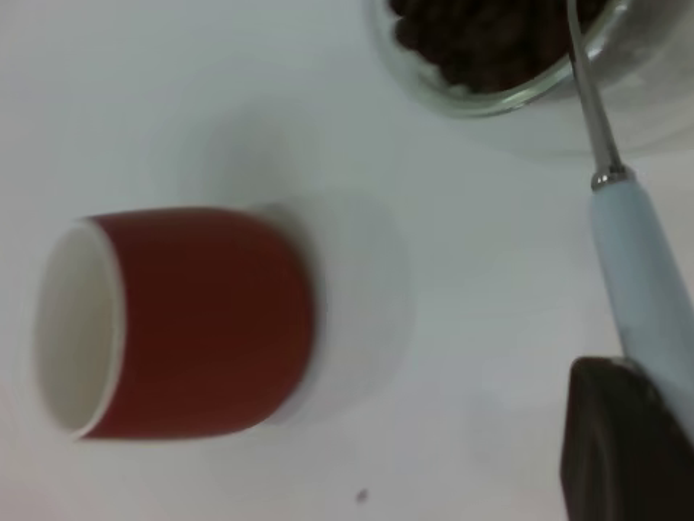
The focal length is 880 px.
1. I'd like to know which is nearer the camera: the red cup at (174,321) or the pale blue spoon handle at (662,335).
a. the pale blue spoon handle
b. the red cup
a.
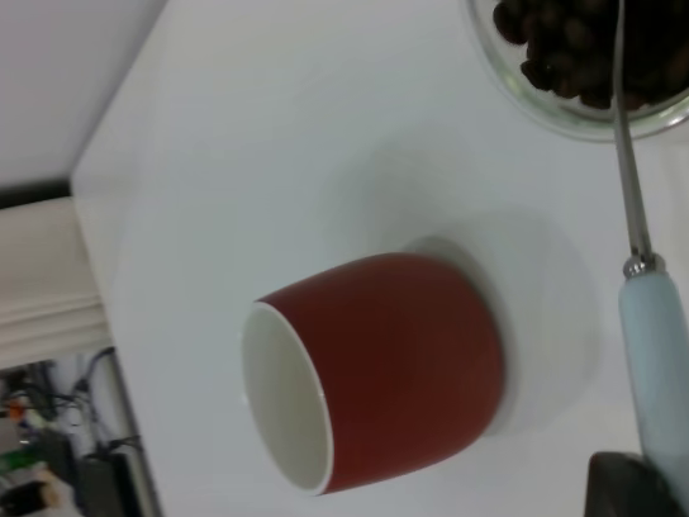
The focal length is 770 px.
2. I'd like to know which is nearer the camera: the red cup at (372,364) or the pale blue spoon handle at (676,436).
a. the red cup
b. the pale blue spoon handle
b.
